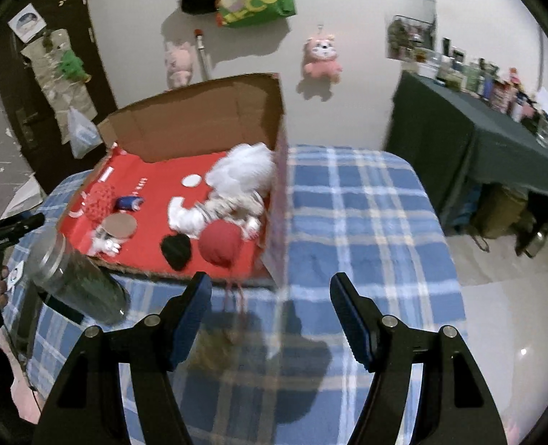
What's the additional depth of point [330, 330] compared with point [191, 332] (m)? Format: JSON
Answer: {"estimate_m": 0.098}
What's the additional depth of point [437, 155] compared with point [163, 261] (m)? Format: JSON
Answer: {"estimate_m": 0.384}
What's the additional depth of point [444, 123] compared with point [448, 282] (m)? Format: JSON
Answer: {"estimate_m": 0.360}
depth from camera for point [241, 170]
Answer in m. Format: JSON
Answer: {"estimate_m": 0.235}
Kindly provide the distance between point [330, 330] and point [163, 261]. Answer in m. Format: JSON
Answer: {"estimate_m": 0.201}
